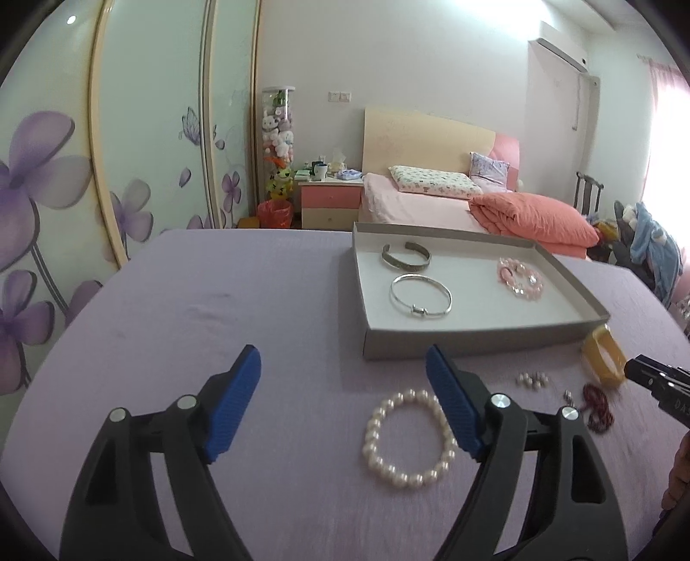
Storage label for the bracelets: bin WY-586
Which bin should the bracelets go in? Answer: The bracelets should go in bin WY-586.
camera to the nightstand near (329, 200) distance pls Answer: 1.88 meters.
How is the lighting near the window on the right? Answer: It is very bright there, with the window area washed out to white.
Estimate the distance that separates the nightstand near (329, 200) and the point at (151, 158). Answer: 1.32 meters.
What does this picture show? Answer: A gripper reaches over a table with bracelets and a shallow box on it, in a bedroom with a pink bed and flowered wardrobe doors.
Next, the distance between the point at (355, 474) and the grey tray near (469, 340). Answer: 0.14 meters.
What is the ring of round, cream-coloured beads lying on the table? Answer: A pearl bracelet
